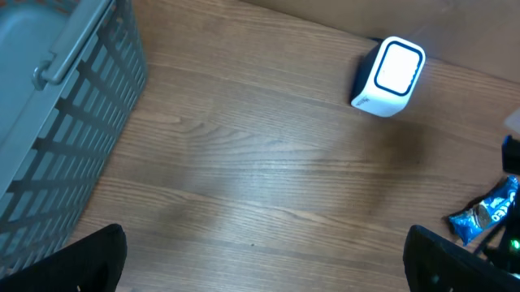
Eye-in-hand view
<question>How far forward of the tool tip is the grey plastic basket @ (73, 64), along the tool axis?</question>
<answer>12.7 cm</answer>
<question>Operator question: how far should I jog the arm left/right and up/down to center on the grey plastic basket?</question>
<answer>left: 13.7 cm / up: 4.2 cm</answer>
